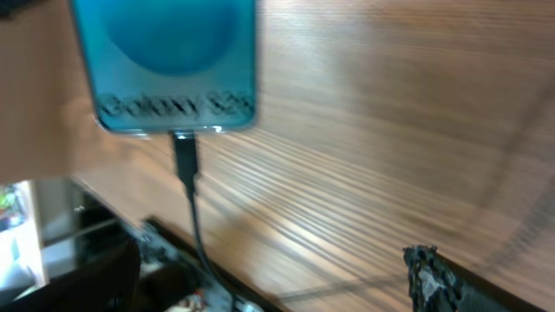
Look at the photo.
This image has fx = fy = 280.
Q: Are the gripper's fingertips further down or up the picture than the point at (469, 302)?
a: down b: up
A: b
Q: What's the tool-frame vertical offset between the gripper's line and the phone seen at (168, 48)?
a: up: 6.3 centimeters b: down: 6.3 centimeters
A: a
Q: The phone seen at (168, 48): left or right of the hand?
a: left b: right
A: a
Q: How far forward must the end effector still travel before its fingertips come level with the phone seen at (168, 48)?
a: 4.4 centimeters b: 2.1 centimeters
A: a
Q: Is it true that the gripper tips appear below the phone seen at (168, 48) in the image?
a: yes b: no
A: a
